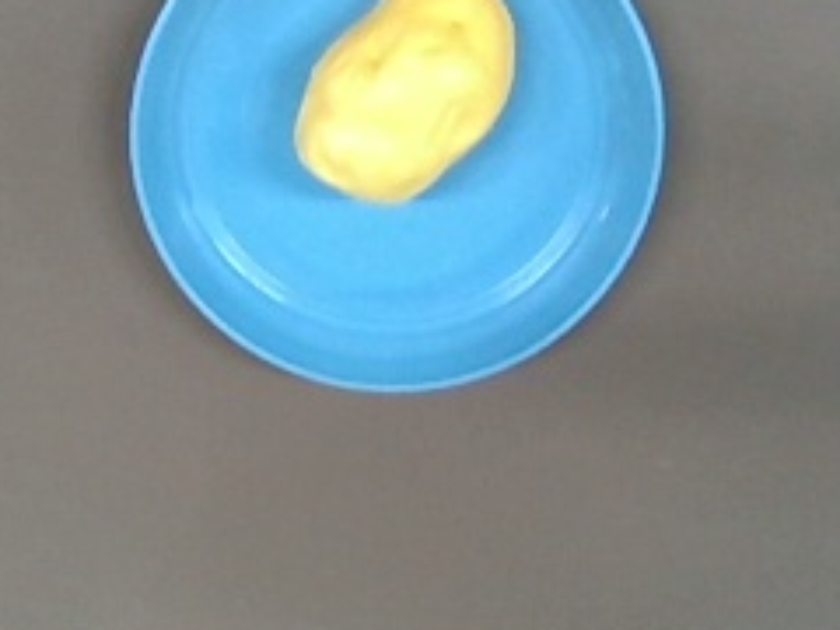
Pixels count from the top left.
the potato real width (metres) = 0.059
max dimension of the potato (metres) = 0.092
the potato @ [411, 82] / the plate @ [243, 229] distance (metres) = 0.102
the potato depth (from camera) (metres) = 0.475
